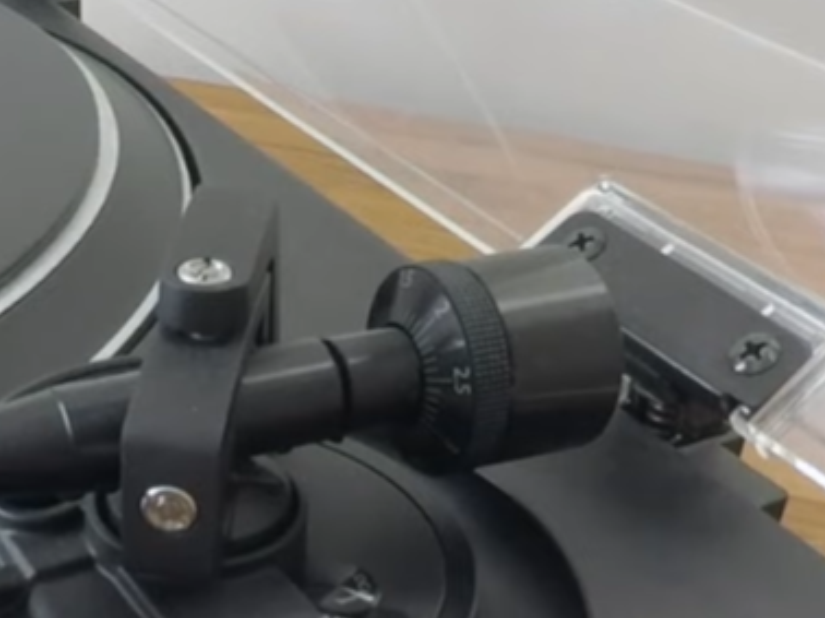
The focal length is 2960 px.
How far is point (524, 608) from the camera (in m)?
0.439
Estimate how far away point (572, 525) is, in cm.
45.0
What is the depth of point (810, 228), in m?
0.525
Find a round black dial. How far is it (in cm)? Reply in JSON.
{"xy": [505, 357], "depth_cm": 42.5}
